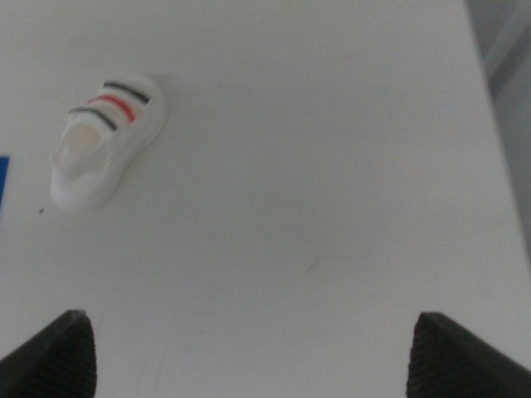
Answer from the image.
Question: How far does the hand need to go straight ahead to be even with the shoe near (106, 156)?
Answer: The shoe near (106, 156) lies ahead of the gripper tips, along the gripper axis, by 0.305 m.

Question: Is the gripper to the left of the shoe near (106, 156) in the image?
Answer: No

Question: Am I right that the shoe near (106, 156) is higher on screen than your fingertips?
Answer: Yes.

